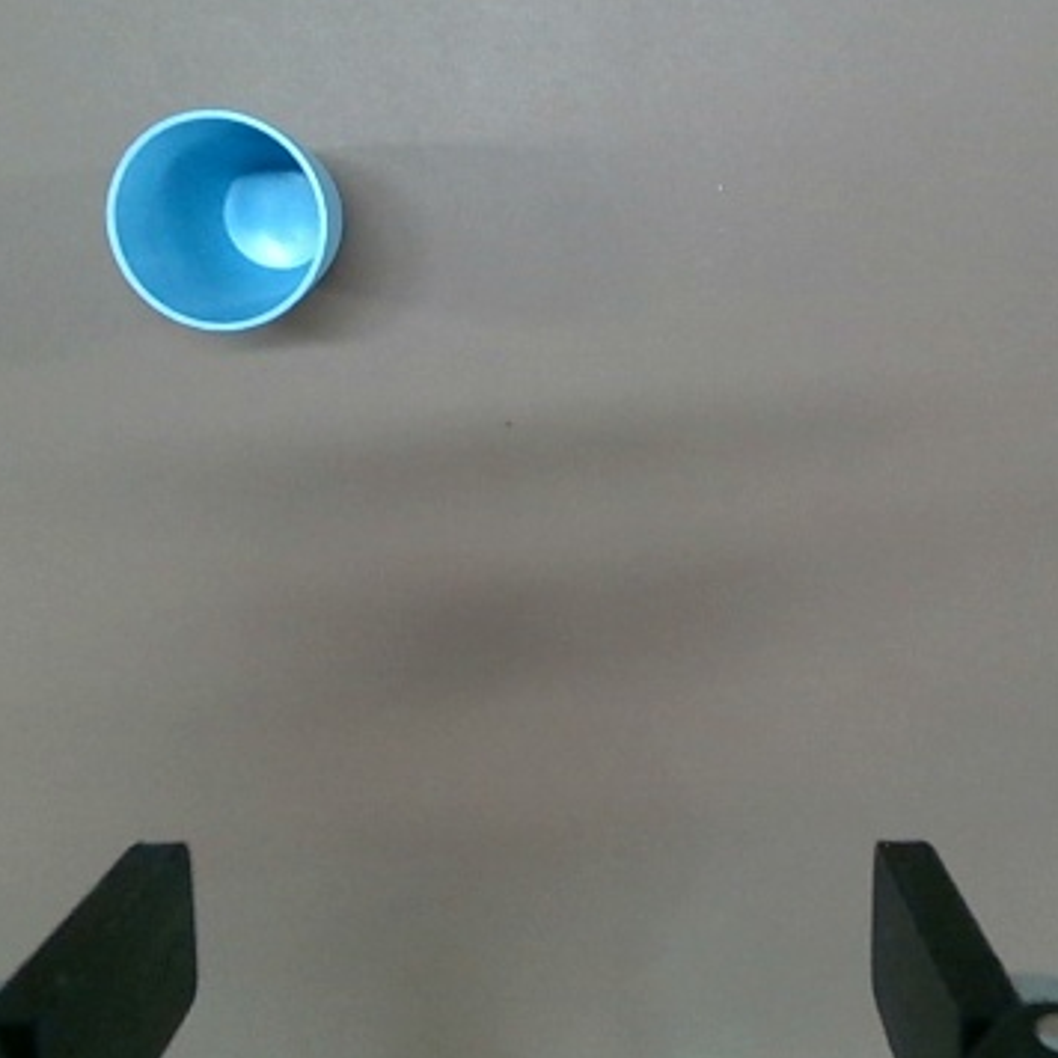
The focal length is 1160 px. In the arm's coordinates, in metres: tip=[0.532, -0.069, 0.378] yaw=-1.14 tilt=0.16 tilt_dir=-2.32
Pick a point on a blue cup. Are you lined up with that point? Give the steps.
Blue cup: at (221, 209)
Spot straight below the gripper: (535, 372)
Gap right in the picture ≈ -0.138 m
Gap up in the picture ≈ 0.079 m
Picture right, in the arm's axes = (cos(yaw), sin(yaw)) = (cos(-1.14), sin(-1.14)) = (0.418, -0.909)
Picture up, in the arm's axes = (-sin(yaw), cos(yaw)) = (0.909, 0.418)
Move = gap right × picture right + gap up × picture up = -0.138 × (0.418, -0.909) + 0.079 × (0.909, 0.418) = (0.014, 0.158) m
Target = tip + move = (0.532, -0.069) + (0.014, 0.158) = (0.546, 0.089) m
Distance to move = √(0.014² + 0.158²) = 0.159 m
Lined up (within 0.02 m)? 0.159 ≥ 0.02, so no
